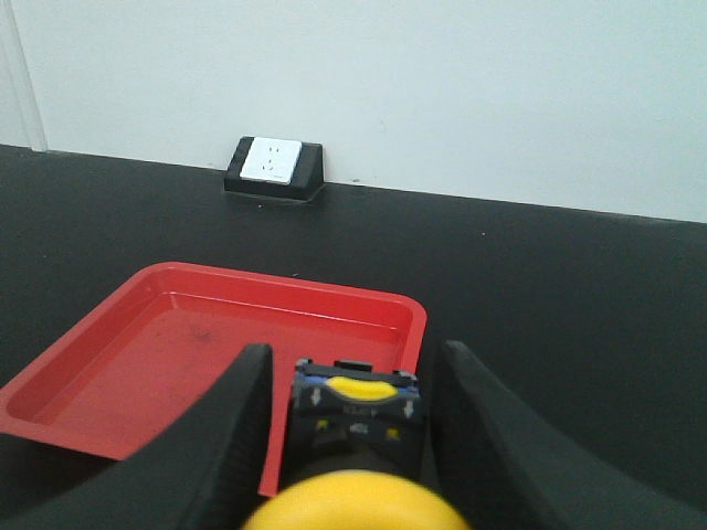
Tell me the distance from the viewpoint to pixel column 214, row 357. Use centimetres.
approx. 54.6 cm
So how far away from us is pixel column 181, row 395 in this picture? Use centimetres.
approx. 49.8 cm
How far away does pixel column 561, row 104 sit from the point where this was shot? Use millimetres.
approx. 810 mm
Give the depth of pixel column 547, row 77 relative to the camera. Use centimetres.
approx. 79.8 cm
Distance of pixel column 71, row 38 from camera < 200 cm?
yep
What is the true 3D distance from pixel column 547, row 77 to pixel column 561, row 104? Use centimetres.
approx. 4.5 cm
